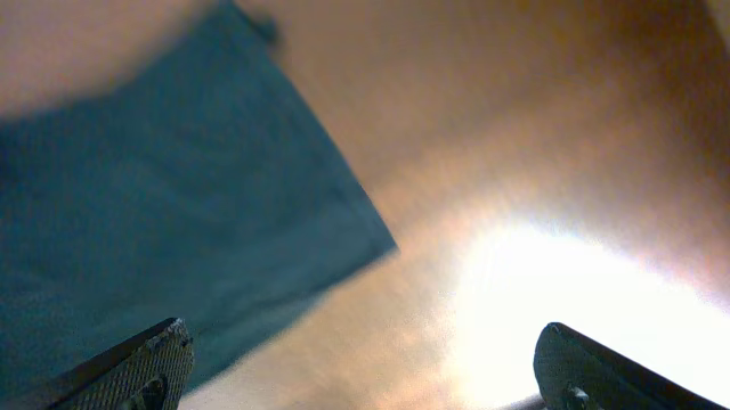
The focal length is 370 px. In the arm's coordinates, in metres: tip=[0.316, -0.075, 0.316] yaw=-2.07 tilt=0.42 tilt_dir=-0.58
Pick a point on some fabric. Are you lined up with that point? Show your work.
Fabric: at (188, 211)
Going straight down, the gripper lands at: (352, 231)
Gap right in the image ≈ -0.186 m
Gap up in the image ≈ 0.022 m
Image right, in the arm's axes = (cos(yaw), sin(yaw)) = (cos(-2.07), sin(-2.07)) = (-0.479, -0.878)
Image up, in the arm's axes = (-sin(yaw), cos(yaw)) = (0.878, -0.479)
Move = gap right · image right + gap up · image up = -0.186 · (-0.479, -0.878) + 0.022 · (0.878, -0.479) = (0.108, 0.153) m
New position = tip + move = (0.316, -0.075) + (0.108, 0.153) = (0.424, 0.078) m
Distance to move = √(0.108² + 0.153²) = 0.187 m
Lined up (within 0.02 m)? 0.187 ≥ 0.02, so no
